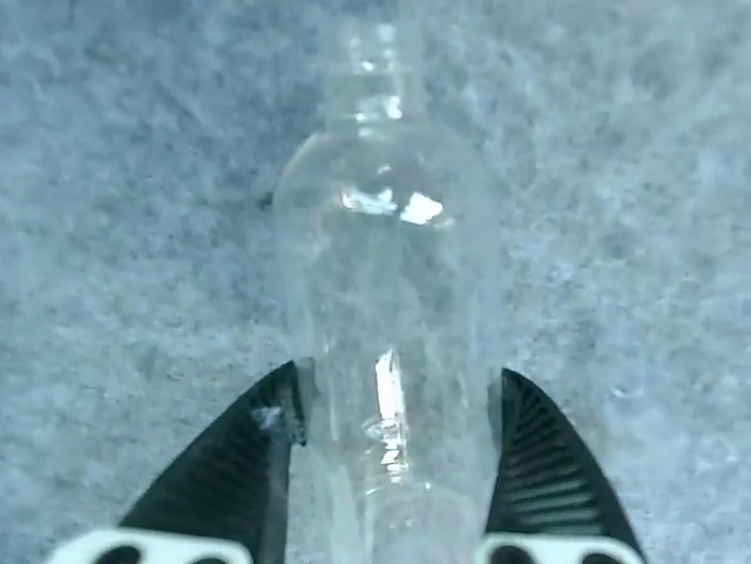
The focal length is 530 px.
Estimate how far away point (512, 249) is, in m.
0.120
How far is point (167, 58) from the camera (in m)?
0.106
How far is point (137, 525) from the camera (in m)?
0.076
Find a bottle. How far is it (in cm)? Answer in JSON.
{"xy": [384, 199], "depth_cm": 11.0}
